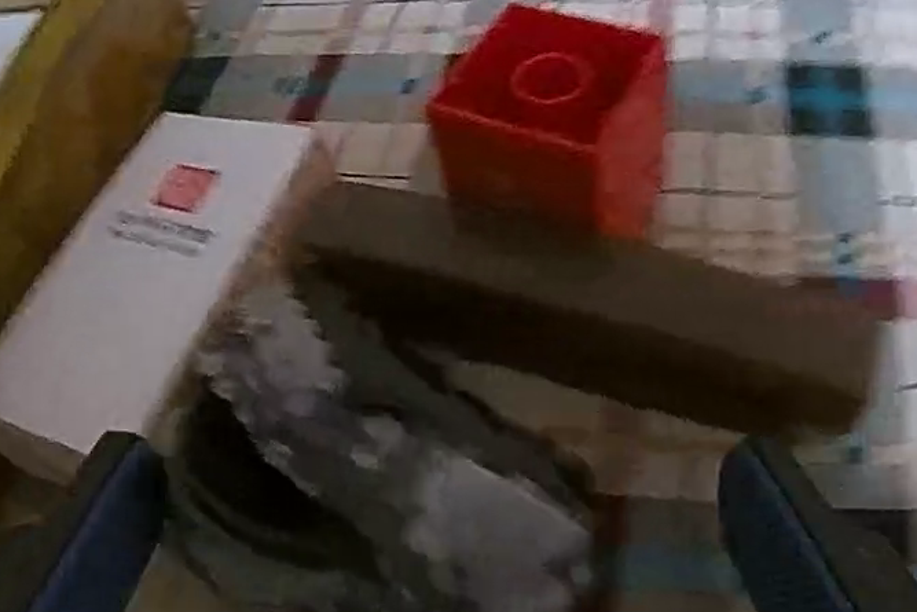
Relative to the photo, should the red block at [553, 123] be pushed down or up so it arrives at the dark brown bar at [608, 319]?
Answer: down
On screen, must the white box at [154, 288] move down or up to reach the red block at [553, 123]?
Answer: up
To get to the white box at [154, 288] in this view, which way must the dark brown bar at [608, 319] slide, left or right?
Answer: left
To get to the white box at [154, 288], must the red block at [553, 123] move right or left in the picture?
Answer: left
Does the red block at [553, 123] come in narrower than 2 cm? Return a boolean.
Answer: false
